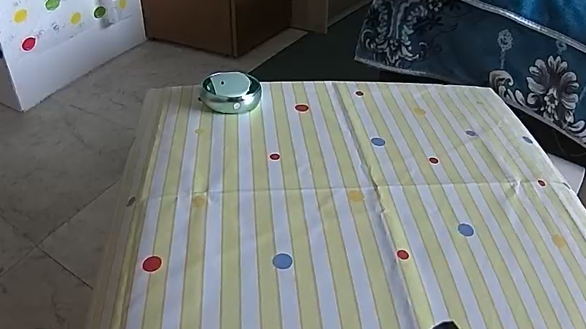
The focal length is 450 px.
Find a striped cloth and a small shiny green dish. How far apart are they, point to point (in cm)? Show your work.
Striped cloth: at (290, 247), depth ≈ 34.4 cm
Small shiny green dish: at (226, 92), depth ≈ 47.9 cm
Offset in the image plane ≈ 16.6 cm
Depth offset = 47.9 − 34.4 = 13.5 cm
Straight-line distance = √(offset in the image plane² + depth offset²) = √(16.6² + 13.5²) = 21.4 cm
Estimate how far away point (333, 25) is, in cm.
171.8
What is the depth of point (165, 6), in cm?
154.0
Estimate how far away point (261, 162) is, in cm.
42.1
